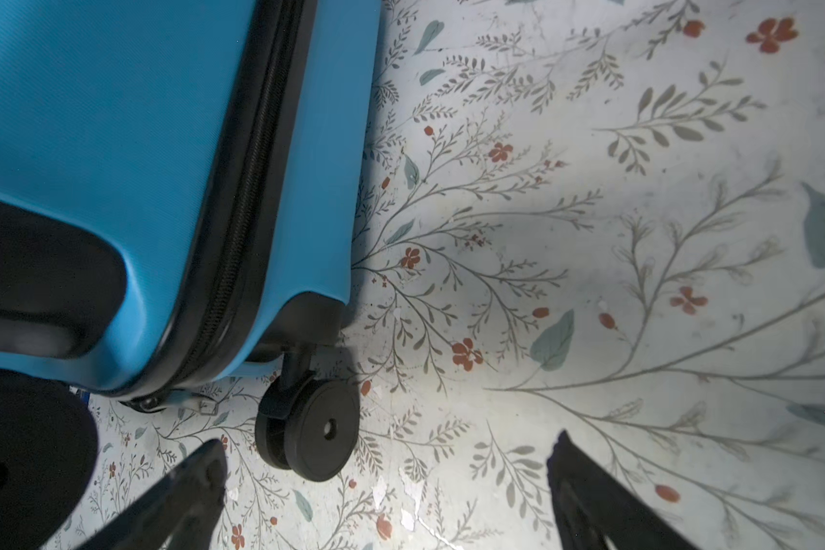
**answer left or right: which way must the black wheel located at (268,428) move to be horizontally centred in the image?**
right

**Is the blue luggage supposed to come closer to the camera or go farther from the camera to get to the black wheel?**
farther

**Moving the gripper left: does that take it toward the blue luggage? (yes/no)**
yes

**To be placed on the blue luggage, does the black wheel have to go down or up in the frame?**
up

